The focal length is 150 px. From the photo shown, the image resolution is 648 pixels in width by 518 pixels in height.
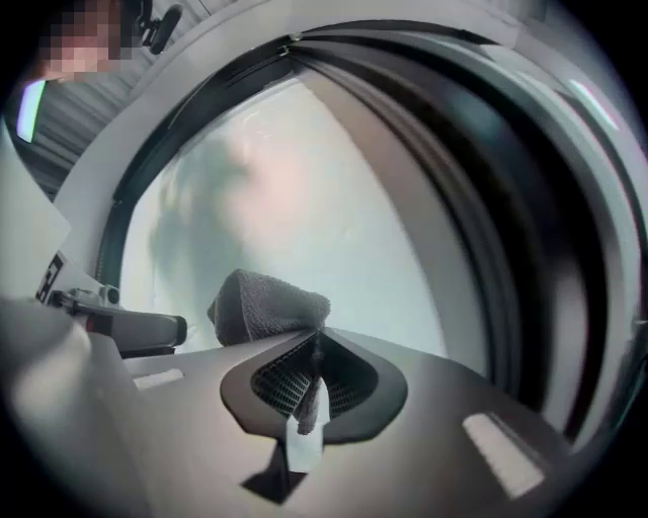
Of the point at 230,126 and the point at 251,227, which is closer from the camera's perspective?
the point at 251,227

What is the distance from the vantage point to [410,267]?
11.9cm

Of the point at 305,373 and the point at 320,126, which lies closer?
the point at 305,373

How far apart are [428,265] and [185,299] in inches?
11.79

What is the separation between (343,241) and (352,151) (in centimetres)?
11.1

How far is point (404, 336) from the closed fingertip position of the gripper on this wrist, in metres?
0.07

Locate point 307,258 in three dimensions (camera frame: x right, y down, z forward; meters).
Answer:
(-0.015, 0.002, 0.142)

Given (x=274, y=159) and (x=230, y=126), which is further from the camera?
(x=230, y=126)

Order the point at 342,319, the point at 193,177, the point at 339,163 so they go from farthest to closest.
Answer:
the point at 193,177 → the point at 339,163 → the point at 342,319

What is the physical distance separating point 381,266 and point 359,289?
2.7 cm

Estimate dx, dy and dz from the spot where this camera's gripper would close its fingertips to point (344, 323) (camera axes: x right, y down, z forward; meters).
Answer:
(0.025, 0.004, 0.017)

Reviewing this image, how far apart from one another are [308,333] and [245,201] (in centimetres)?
17.1

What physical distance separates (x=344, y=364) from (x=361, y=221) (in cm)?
11.5

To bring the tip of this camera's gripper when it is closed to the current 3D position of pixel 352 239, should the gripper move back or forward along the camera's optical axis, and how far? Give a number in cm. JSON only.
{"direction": "forward", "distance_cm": 2.9}

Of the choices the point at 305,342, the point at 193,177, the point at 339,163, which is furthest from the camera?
the point at 193,177

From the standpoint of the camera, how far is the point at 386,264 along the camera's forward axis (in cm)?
12.5

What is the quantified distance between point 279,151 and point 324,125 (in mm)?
72

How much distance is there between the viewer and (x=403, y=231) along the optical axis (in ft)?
0.41

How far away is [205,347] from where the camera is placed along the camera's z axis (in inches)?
5.98

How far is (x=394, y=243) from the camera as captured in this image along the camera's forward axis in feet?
0.41

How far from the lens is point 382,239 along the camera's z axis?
0.425 ft

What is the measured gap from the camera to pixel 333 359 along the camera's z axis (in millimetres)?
87

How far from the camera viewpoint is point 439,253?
4.14 inches

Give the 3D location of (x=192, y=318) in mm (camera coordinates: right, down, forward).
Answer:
(-180, 85, 165)

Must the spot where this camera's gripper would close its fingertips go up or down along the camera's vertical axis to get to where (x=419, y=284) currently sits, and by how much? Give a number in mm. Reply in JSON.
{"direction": "up", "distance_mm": 29}

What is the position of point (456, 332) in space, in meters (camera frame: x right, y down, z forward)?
(0.106, 0.061, 0.092)

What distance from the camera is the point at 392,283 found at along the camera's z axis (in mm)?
121
